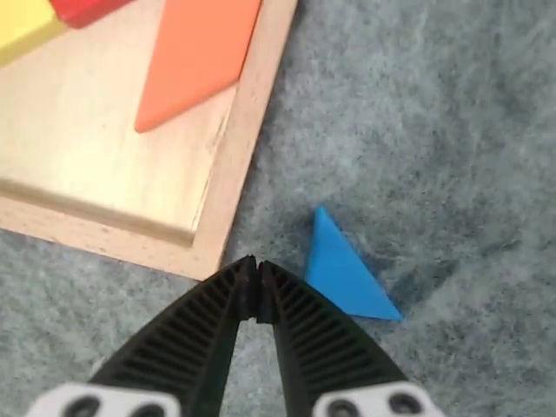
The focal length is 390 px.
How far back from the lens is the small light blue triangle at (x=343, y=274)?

5.0 inches

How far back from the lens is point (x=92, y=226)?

4.7 inches

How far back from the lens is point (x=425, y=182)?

5.3 inches

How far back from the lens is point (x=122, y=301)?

5.2 inches

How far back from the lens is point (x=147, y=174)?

4.9 inches

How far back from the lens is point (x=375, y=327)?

5.4 inches

